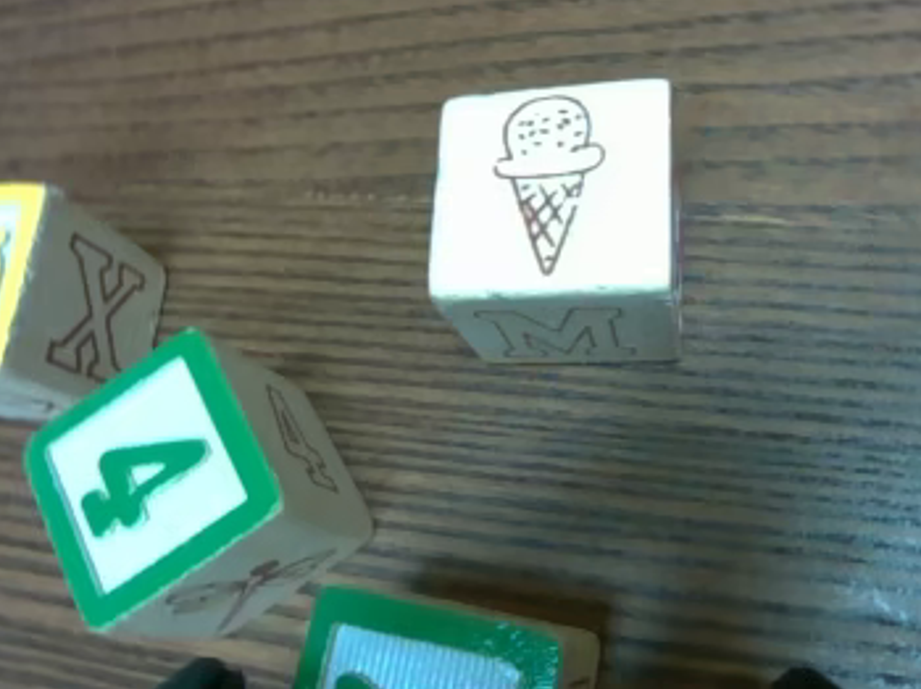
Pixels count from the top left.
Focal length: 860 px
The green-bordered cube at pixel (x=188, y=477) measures 4 centimeters across.
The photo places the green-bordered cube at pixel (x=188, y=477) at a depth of 11 centimeters.
